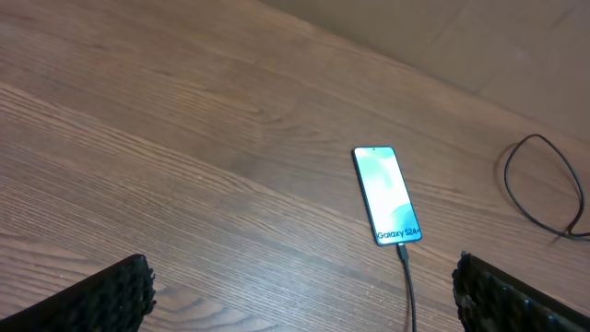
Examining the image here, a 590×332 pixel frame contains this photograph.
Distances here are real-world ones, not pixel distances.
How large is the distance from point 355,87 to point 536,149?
40.0 cm

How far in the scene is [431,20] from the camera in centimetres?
54.3

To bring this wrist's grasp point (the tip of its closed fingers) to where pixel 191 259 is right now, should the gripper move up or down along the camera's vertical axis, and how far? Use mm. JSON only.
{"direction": "down", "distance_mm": 78}

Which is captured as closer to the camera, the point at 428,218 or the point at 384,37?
the point at 428,218

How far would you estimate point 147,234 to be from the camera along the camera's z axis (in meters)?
0.359

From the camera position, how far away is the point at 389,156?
0.490m

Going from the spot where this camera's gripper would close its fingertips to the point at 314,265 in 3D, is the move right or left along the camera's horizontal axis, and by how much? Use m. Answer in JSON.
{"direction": "right", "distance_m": 0.026}

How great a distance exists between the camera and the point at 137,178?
38.6 cm

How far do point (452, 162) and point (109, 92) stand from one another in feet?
1.860

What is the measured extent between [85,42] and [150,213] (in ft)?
0.989

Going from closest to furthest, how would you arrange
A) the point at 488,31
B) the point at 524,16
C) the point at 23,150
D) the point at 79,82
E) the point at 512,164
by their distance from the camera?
the point at 23,150
the point at 79,82
the point at 524,16
the point at 488,31
the point at 512,164

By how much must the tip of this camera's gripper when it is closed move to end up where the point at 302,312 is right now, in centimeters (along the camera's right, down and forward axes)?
(1.0, 14.3, 26.8)

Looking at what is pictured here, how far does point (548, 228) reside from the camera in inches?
20.39

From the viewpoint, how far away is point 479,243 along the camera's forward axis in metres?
0.470

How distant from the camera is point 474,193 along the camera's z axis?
0.513 m

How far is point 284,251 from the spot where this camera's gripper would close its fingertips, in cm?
30.5

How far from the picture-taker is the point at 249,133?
0.457 metres

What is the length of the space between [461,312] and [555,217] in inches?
23.99

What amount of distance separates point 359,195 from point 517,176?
33.8 centimetres

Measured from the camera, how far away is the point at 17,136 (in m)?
0.372

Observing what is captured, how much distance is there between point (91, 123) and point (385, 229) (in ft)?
1.427

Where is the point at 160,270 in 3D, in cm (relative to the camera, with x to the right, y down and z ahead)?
(-15.7, 12.1, 34.6)

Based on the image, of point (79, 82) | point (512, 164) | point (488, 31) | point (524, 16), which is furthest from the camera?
point (512, 164)

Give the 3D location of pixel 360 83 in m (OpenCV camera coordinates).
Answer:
(0.123, -0.157, 0.564)

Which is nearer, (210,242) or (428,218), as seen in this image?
(210,242)

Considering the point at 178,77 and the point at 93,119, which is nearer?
the point at 93,119

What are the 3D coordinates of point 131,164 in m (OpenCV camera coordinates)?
(-0.216, -0.003, 0.392)
